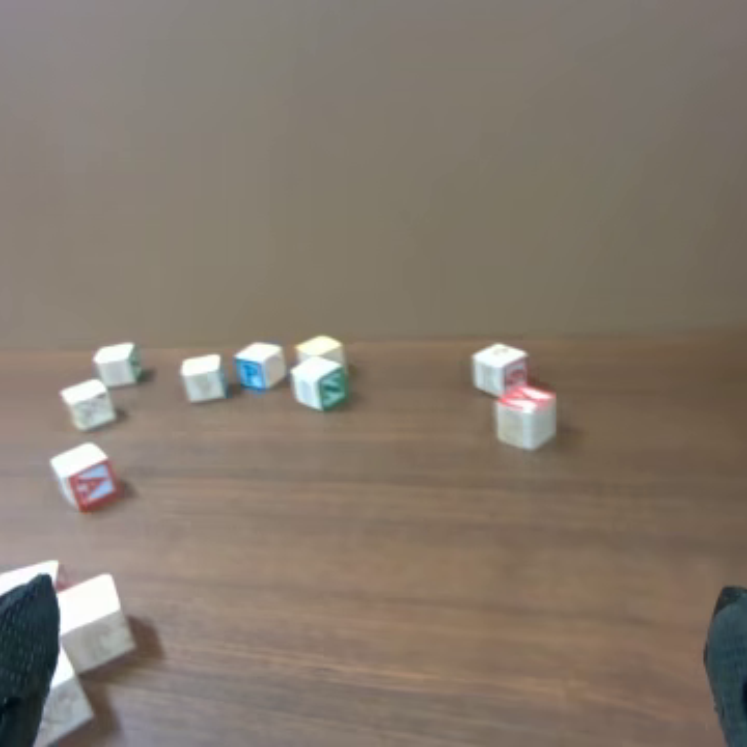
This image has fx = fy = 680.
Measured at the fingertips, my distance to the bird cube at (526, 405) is 36.3 cm.
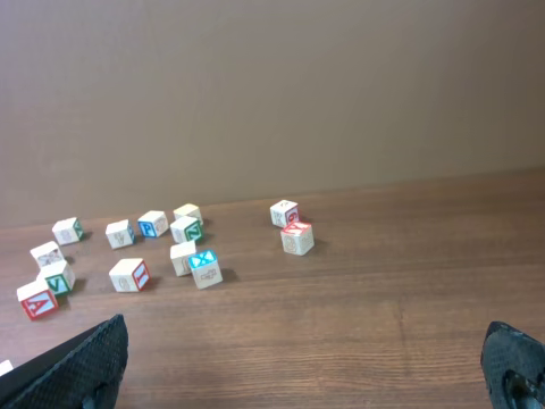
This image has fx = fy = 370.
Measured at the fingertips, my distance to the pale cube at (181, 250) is 39.8 cm.
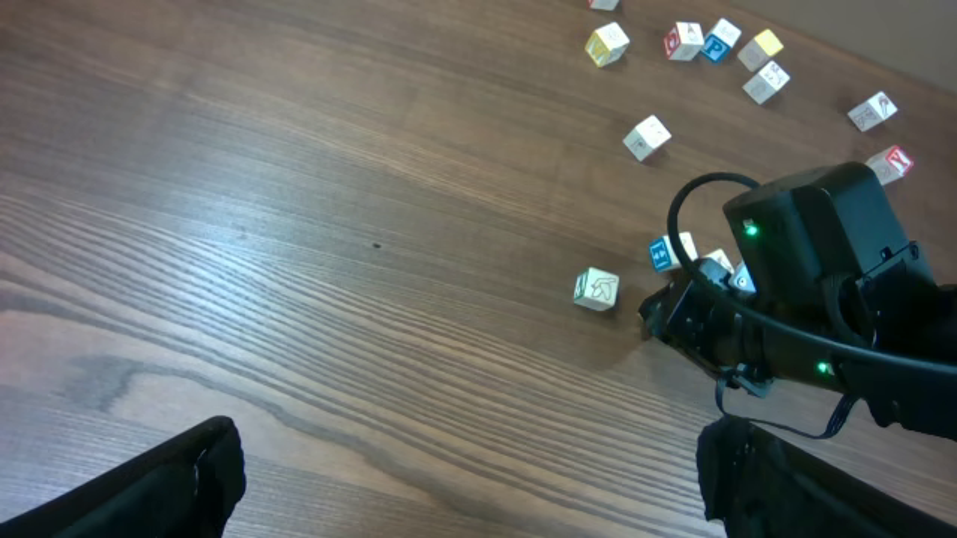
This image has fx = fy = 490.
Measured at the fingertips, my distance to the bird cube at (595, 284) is 36.1 cm.
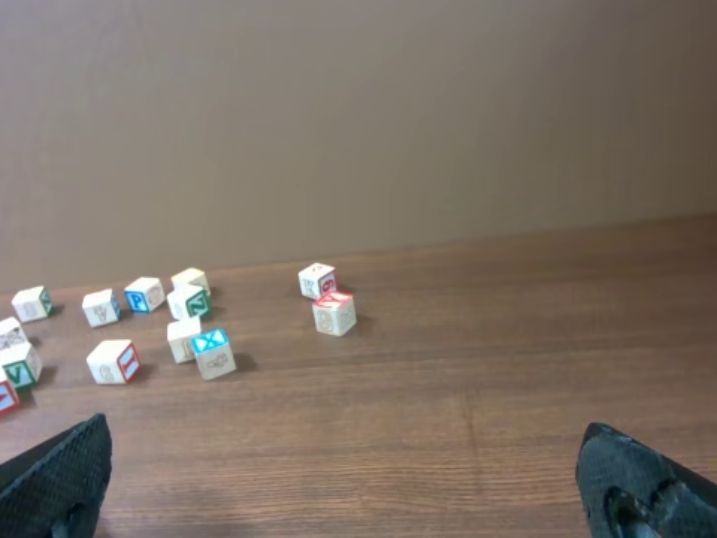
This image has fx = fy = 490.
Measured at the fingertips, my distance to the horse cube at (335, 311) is 36.3 cm.
